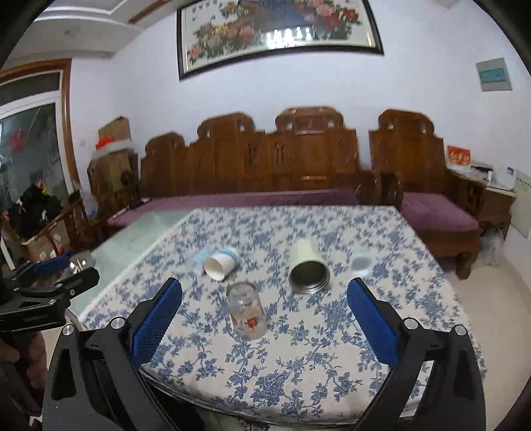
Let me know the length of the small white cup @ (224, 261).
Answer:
10.1 centimeters
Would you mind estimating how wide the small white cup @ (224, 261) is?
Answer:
6.2 centimeters
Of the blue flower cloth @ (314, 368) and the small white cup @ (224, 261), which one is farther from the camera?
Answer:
the small white cup
